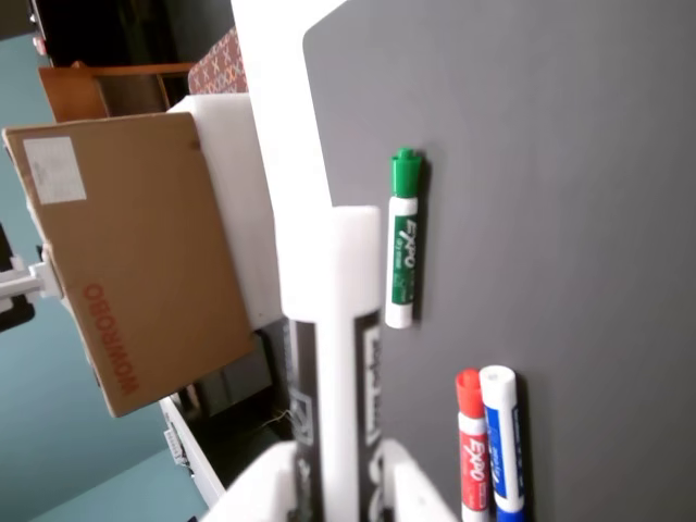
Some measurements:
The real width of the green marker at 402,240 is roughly 0.017 meters.
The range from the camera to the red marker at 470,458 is 0.241 meters.
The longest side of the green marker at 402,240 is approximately 0.121 meters.
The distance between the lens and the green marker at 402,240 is 0.239 meters.
